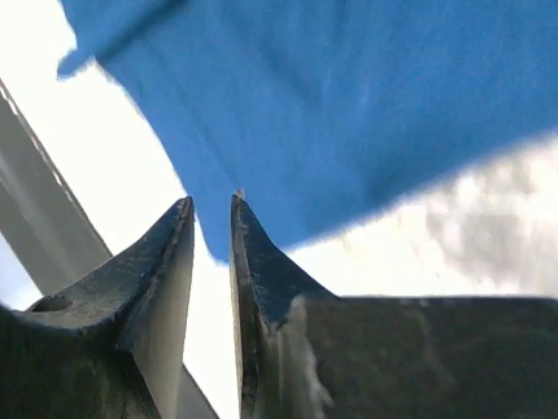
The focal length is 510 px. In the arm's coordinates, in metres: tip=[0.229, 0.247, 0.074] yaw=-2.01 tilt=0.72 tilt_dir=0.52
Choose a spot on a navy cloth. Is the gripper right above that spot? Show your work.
Navy cloth: at (335, 20)
Where the gripper would land: (309, 136)
Offset right in the image ~ 0.007 m
Offset up in the image ~ 0.045 m
Image right, in the arm's axes = (cos(yaw), sin(yaw)) = (cos(-2.01), sin(-2.01)) = (-0.425, -0.905)
Image up, in the arm's axes = (-sin(yaw), cos(yaw)) = (0.905, -0.425)
Move = offset right * image right + offset up * image up = 0.007 * (-0.425, -0.905) + 0.045 * (0.905, -0.425) = (0.038, -0.025) m
Goal = tip + move = (0.229, 0.247) + (0.038, -0.025) = (0.267, 0.222) m
Length of the move = sqrt(0.038**2 + (-0.025)**2) = 0.045 m
Lined up (within 0.02 m)? 0.045 >= 0.02, so no
